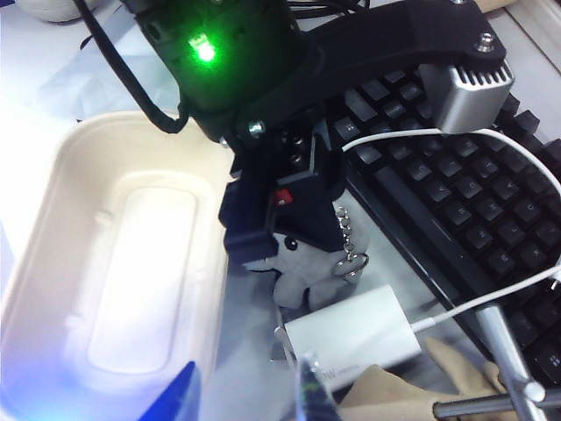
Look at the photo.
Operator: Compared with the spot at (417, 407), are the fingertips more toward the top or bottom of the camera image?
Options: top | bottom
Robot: top
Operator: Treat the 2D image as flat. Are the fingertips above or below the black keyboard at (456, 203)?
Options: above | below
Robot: below
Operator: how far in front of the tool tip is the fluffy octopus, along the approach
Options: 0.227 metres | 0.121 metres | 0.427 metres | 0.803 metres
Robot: 0.121 metres
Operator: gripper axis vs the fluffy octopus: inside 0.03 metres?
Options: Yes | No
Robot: No
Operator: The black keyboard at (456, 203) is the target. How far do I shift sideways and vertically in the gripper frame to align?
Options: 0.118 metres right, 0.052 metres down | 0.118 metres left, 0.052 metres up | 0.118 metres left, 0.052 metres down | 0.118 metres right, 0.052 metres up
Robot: 0.118 metres right, 0.052 metres down
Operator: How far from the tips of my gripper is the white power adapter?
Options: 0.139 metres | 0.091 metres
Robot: 0.139 metres
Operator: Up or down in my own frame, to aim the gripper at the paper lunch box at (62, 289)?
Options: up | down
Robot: down
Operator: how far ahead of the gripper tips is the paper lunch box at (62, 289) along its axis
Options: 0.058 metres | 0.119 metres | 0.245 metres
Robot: 0.119 metres
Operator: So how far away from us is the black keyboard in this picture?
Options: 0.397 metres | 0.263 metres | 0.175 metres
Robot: 0.263 metres
